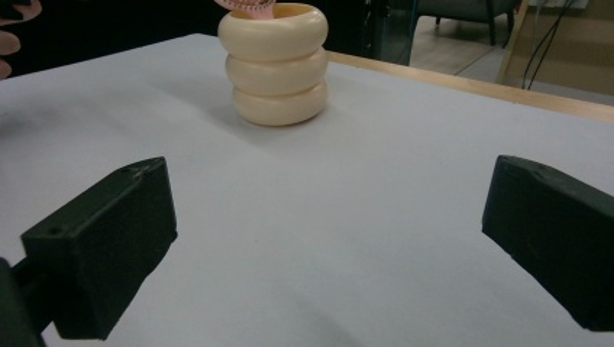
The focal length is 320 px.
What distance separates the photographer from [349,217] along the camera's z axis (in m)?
0.21

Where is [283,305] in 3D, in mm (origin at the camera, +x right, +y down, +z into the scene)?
(-12, 69, 162)

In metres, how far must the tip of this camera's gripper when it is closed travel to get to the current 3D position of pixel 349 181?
0.13

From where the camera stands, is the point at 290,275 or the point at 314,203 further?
the point at 314,203

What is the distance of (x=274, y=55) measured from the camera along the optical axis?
271mm

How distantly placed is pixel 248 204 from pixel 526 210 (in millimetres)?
177

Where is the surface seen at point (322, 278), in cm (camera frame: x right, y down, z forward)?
(0.9, 5.8, 17.4)

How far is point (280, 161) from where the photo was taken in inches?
10.52

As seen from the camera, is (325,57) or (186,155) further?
(325,57)

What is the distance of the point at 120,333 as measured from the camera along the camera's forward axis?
0.15 metres

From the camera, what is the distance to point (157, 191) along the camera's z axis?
0.08 metres

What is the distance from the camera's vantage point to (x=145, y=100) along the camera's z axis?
1.266 ft

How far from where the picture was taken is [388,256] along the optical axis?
0.603ft

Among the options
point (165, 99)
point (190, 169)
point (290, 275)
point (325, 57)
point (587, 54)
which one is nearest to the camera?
point (290, 275)

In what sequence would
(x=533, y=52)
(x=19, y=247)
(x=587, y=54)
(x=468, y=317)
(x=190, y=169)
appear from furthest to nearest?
(x=533, y=52) → (x=587, y=54) → (x=190, y=169) → (x=19, y=247) → (x=468, y=317)

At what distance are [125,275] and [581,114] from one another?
0.44 metres

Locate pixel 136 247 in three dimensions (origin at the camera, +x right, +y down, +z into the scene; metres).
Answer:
(-0.038, 0.017, 0.070)

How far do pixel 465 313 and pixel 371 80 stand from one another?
31.6cm

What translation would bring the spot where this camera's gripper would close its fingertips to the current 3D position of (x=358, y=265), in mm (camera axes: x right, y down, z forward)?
(21, 46, 68)

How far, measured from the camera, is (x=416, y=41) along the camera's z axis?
9.874ft

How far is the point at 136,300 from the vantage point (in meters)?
0.17

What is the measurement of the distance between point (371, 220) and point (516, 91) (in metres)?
0.33

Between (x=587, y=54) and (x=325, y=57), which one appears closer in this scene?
(x=325, y=57)

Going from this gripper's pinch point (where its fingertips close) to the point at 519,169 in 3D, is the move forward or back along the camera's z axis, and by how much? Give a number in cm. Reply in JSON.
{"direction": "back", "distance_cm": 3.5}

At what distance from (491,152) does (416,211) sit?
105 millimetres

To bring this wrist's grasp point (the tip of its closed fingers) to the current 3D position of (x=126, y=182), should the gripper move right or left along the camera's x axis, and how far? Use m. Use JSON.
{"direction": "left", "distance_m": 0.049}

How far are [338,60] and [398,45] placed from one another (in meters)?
1.48
